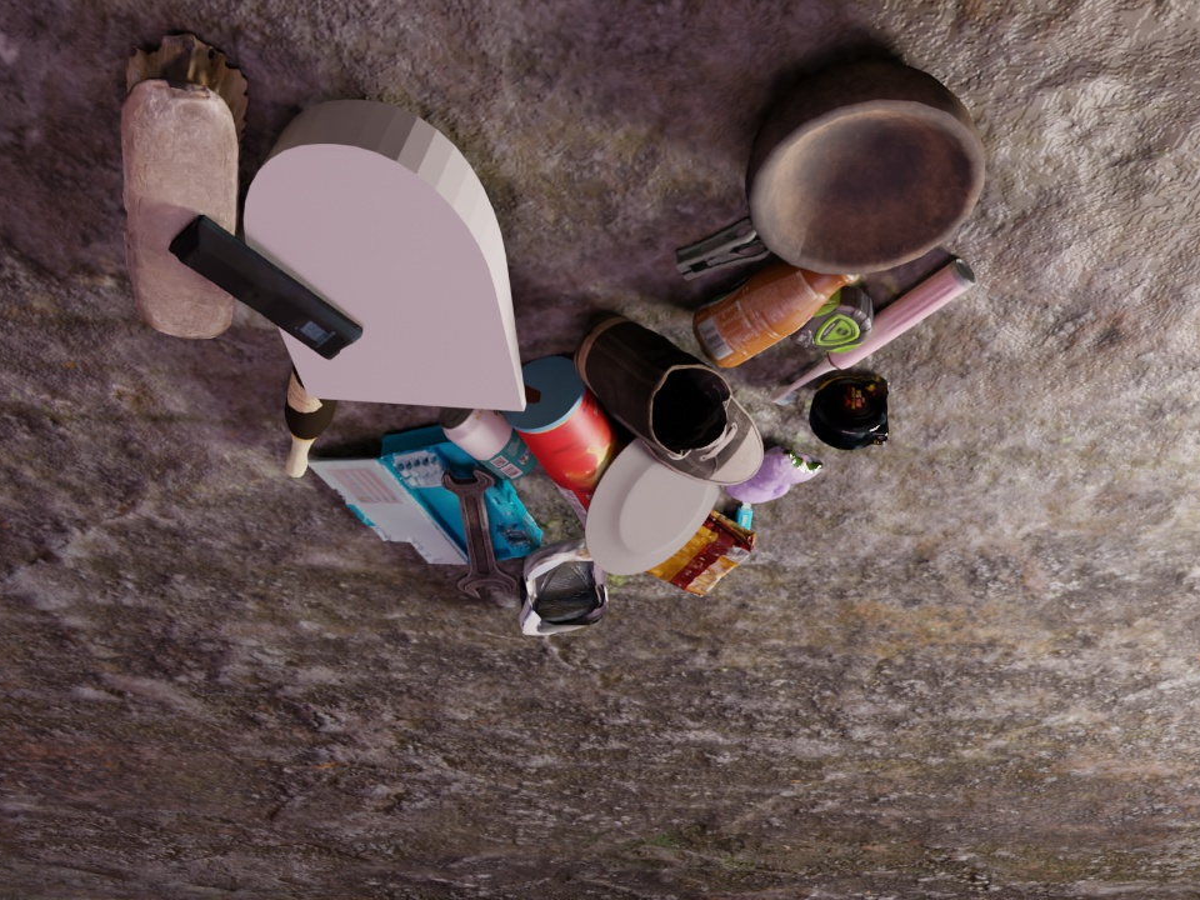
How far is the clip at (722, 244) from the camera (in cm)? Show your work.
Edge pixels: (679, 273), (758, 235)
Actual size ~ 7.0 cm
Size in the image = sqrt((758 - 679)**2 + (273 - 235)**2) = 88 px
Focal length ~ 1150 px
Distance = focal length * actual size / size in the image = 1150 * 7.0 / 88 = 91.5 cm
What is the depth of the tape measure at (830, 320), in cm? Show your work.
Edge pixels: (862, 288), (804, 347)
Actual size ~ 7.0 cm
Size in the image = sqrt((862 - 804)**2 + (347 - 288)**2) = 83 px
Distance = focal length * actual size / size in the image = 1150 * 7.0 / 83 = 97.0 cm
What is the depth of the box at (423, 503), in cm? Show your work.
Edge pixels: (309, 465), (541, 542)
Actual size ~ 26.0 cm
Size in the image = sqrt((541 - 309)**2 + (542 - 465)**2) = 244 px
Distance = focal length * actual size / size in the image = 1150 * 26.0 / 244 = 122.5 cm
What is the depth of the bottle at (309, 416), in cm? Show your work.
Edge pixels: (301, 383), (288, 476)
Actual size ~ 8.9 cm
Size in the image = sqrt((301 - 288)**2 + (476 - 383)**2) = 94 px
Distance = focal length * actual size / size in the image = 1150 * 8.9 / 94 = 108.9 cm
